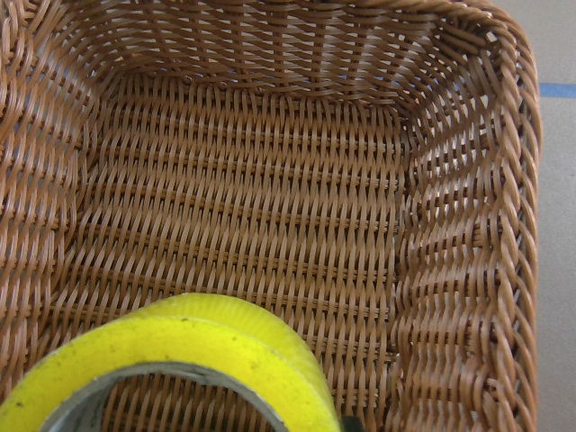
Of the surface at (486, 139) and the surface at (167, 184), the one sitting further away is the surface at (167, 184).
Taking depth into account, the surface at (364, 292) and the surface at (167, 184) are 12cm apart.
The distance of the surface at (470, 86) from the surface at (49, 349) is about 24cm.
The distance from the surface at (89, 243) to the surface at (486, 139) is 20cm.
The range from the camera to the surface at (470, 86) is 21cm.
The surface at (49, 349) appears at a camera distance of 20cm.
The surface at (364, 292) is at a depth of 22cm.
